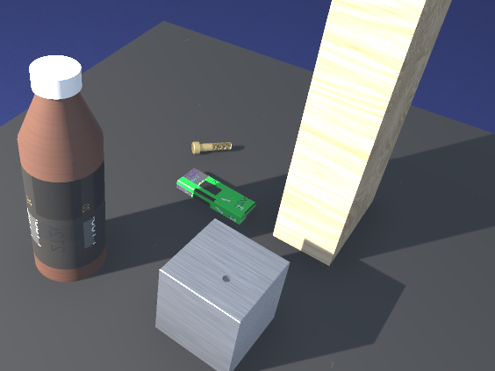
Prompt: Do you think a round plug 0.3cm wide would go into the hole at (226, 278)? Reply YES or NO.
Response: YES

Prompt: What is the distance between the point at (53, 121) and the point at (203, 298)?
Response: 14.3cm

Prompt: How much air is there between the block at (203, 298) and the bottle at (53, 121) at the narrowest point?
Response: 6.7cm

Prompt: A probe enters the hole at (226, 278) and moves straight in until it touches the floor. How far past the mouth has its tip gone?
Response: 0.5cm

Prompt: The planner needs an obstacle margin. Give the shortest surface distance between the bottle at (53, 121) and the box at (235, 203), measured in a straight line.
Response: 9.1cm

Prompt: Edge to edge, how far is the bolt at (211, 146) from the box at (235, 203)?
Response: 2.9cm

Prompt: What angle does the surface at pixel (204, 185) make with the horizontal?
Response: 0°

